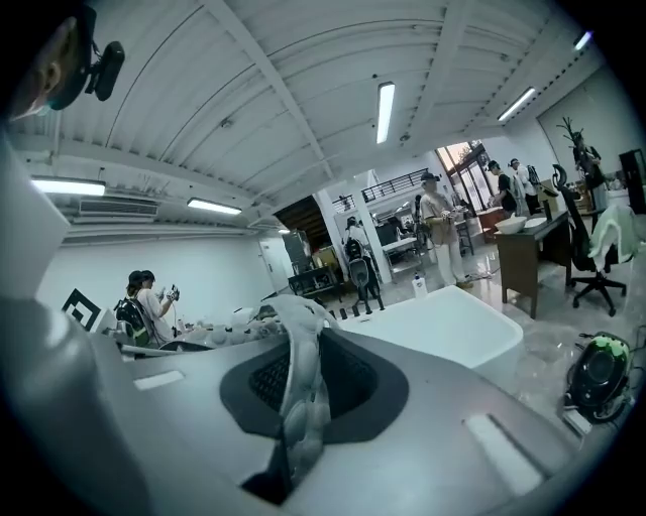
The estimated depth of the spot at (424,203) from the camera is 1.627 meters.
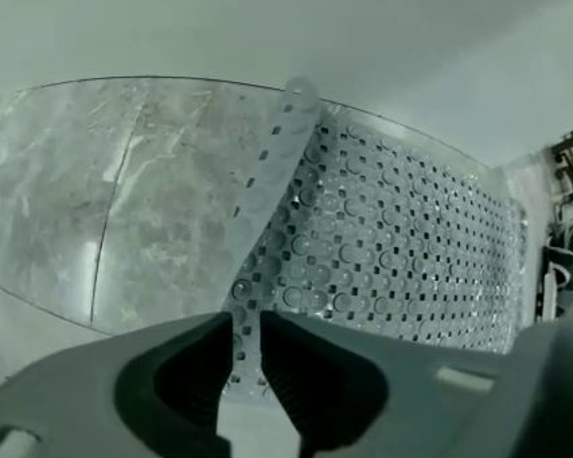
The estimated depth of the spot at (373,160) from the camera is 0.263 meters.
